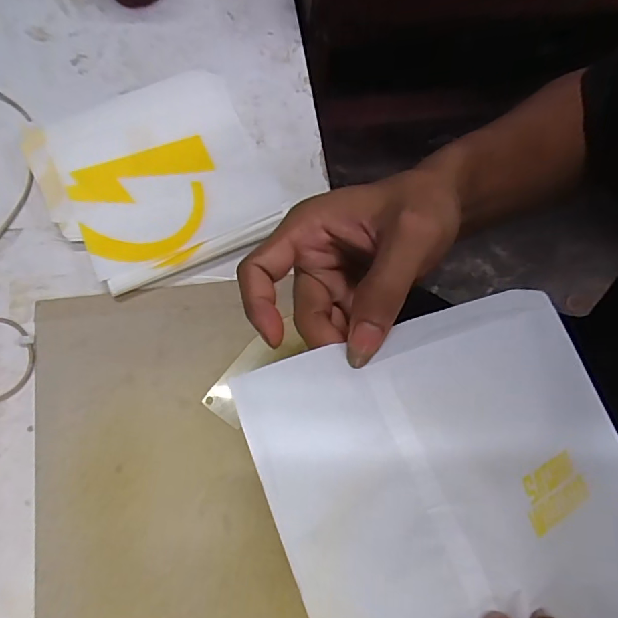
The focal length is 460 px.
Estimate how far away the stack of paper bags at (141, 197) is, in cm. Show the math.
Endpoints: (54, 222), (255, 142)
Physical size ≈ 20.3 cm
Size in pixels = √((255 − 54)² + (222 − 142)²) = 216 px
Depth = focal length × physical size / size in pixels = 460 × 20.3 / 216 = 43.2 cm
